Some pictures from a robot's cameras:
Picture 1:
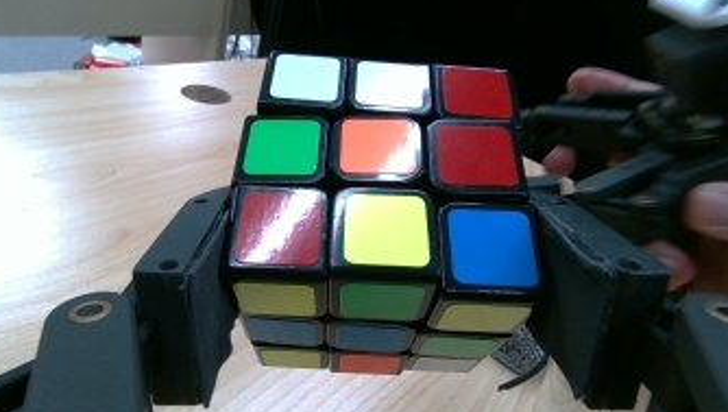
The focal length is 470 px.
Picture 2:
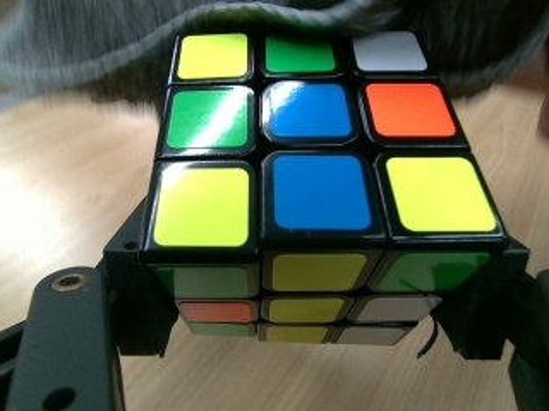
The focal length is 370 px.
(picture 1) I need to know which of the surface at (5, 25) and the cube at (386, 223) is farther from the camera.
The surface at (5, 25)
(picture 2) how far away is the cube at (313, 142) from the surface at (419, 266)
3.1 centimetres
